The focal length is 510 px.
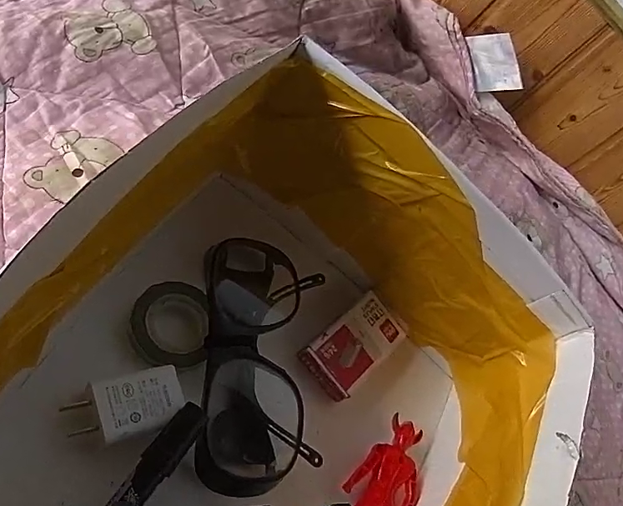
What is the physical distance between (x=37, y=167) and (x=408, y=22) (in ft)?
1.321

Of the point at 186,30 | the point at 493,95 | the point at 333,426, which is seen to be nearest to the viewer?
the point at 333,426

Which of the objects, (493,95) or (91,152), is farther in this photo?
(493,95)

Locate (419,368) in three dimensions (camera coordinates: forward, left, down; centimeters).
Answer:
(32.8, -7.3, 7.3)

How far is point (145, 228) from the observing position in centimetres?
25.3

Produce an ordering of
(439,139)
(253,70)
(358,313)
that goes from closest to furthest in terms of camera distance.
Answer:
1. (253,70)
2. (358,313)
3. (439,139)

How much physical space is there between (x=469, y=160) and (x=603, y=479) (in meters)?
0.336

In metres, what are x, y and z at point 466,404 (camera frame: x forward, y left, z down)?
(0.316, -0.104, 0.094)

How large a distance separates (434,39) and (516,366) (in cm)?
34.4

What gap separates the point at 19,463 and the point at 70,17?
285 mm

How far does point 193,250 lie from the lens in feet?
0.919

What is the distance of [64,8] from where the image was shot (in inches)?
11.82

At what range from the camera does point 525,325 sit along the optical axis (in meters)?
0.285

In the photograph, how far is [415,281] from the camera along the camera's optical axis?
31.1cm

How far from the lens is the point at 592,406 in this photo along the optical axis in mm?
444

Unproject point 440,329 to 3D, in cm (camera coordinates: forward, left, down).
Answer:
(32.3, -8.4, 4.6)

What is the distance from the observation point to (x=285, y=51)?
9.17 inches

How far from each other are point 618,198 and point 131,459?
1.824ft

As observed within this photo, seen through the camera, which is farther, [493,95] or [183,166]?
[493,95]

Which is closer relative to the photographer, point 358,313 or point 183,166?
point 183,166

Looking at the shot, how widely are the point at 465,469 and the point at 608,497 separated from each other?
0.272 metres

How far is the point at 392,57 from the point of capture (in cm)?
49.4

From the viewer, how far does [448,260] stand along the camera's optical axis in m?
0.288
